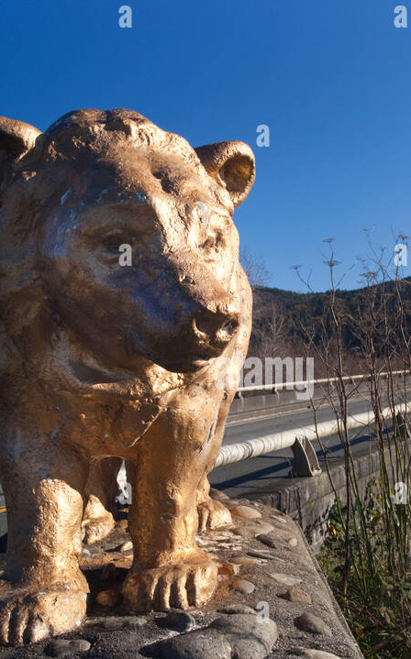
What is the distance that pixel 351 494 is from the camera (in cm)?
417

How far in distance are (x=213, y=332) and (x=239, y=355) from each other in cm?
73

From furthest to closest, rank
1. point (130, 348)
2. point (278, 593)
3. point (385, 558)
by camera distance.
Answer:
point (385, 558) → point (278, 593) → point (130, 348)

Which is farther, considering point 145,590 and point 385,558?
point 385,558

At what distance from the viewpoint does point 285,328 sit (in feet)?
84.6

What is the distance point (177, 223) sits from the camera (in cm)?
175

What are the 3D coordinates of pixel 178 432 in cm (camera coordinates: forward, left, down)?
(205, 8, 30)

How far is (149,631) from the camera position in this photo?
1.87 metres

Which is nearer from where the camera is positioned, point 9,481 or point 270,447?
point 9,481

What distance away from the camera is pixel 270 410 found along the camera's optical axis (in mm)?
19296

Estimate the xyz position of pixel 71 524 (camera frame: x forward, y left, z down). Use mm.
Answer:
(2055, 388, 566)

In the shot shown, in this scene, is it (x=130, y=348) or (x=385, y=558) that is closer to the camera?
(x=130, y=348)

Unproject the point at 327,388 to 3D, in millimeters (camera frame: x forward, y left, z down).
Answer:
(3905, -672, 326)

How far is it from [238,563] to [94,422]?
2.69 ft

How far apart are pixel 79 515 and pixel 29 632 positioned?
0.38m

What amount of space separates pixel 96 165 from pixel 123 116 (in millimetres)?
239

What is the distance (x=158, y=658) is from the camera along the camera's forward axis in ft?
5.64

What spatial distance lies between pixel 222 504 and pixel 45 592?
4.26ft

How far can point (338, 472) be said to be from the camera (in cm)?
472

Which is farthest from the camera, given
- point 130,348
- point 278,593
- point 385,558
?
point 385,558

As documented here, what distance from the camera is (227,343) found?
1745mm

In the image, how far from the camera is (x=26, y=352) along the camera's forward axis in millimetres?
1961

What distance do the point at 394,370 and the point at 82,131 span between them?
101 inches
